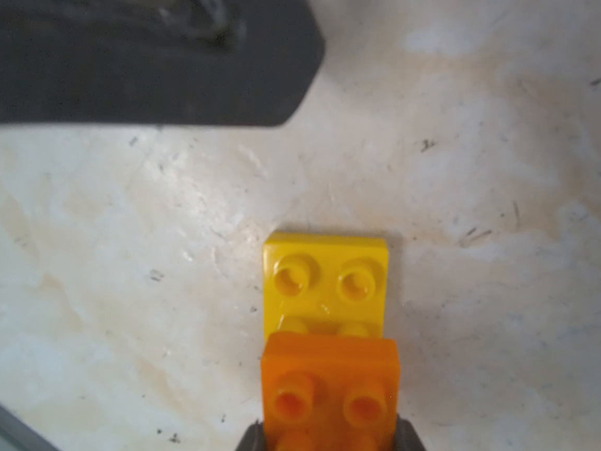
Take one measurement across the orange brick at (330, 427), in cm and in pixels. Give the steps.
Real span ≈ 3.1 cm
Endpoints: (264, 427), (394, 427)
Span in the image = 394 − 264 = 130 px
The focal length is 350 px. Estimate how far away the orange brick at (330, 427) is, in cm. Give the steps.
Depth = focal length × real span / span in the image = 350 × 3.1 / 130 = 8.3 cm
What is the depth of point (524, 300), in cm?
9.6
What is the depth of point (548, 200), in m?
0.089
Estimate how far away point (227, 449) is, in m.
0.116
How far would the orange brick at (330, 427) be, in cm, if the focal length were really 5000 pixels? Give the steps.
Depth = focal length × real span / span in the image = 5000 × 3.1 / 130 = 119.2 cm
